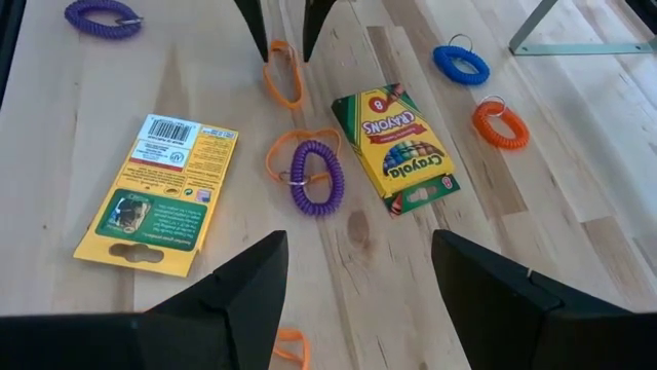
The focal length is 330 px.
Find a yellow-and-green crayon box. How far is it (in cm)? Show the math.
Pixel: (397, 147)
Opposite edges: (367, 92), (429, 202)
Apparent span = sqrt((429 - 367)**2 + (202 - 92)**2) = 126 px
True span ~ 11.2 cm
Distance from the camera = focal length * true span / apparent span = 330 * 11.2 / 126 = 29.3 cm
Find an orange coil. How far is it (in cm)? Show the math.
Pixel: (491, 108)
Opposite edges: (478, 107), (524, 147)
Apparent span = sqrt((524 - 478)**2 + (147 - 107)**2) = 61 px
True span ~ 5.8 cm
Distance from the camera = focal length * true span / apparent span = 330 * 5.8 / 61 = 31.4 cm
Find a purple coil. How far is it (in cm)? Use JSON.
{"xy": [115, 32], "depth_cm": 28.9}
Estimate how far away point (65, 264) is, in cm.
20.9
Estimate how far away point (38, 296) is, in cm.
19.9
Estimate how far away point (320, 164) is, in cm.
26.9
